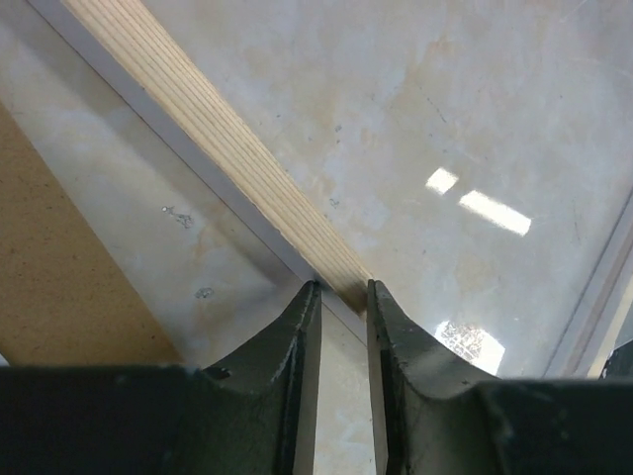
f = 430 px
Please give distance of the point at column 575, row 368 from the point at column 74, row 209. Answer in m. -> 0.279 m
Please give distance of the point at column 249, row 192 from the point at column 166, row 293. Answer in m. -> 0.041 m
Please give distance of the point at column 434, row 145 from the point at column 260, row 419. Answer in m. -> 0.175 m
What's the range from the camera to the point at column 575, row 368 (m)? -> 0.255 m
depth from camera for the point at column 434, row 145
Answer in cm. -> 19.4 cm
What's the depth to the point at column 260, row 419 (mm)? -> 40 mm
